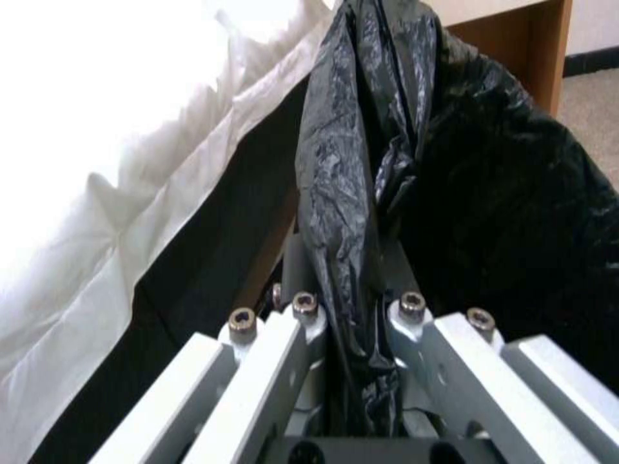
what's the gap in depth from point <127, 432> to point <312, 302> around 3.7 cm
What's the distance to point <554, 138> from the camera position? around 17.4 cm
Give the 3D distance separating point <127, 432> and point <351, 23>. around 12.3 cm
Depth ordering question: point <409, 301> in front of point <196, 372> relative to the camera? no
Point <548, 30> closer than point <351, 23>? no
